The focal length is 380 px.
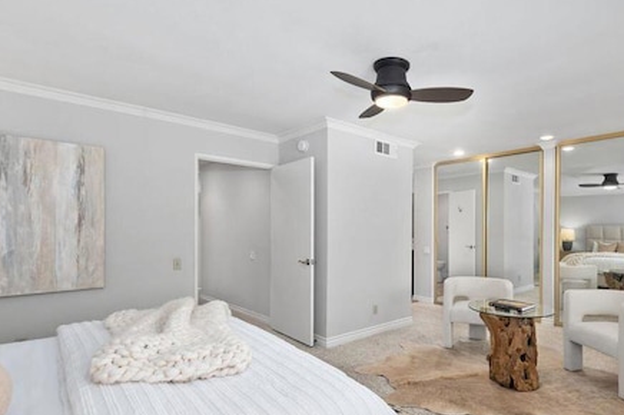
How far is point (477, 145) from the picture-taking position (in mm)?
4935

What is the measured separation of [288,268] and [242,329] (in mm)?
2118

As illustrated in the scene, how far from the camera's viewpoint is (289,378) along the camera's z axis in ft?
4.84

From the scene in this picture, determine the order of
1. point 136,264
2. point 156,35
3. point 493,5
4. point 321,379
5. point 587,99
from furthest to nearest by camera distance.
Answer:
point 136,264 > point 587,99 > point 156,35 > point 493,5 > point 321,379

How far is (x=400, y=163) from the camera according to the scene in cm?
478

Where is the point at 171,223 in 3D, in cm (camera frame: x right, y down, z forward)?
(-138, 18, 407)

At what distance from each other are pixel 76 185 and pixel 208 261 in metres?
3.22

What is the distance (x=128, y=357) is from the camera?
1.60m

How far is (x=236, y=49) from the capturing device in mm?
2592

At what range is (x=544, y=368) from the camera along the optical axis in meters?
3.05

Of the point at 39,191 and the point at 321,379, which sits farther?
the point at 39,191

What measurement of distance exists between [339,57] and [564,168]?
12.0 feet

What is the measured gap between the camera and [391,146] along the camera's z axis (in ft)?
15.3

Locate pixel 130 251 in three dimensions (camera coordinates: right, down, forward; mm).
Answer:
(-1662, 425, 3842)

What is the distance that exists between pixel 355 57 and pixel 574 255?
390 centimetres

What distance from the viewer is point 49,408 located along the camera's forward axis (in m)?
1.47

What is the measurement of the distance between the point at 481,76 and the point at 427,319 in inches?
134

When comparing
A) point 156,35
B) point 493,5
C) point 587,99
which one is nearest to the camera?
point 493,5

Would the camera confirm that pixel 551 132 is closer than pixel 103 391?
No

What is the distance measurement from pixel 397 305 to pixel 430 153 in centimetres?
238

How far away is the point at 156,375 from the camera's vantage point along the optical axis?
4.97 feet

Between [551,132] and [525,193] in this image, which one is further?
[525,193]

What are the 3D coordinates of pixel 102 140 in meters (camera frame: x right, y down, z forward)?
(-1.84, -0.59, 3.76)
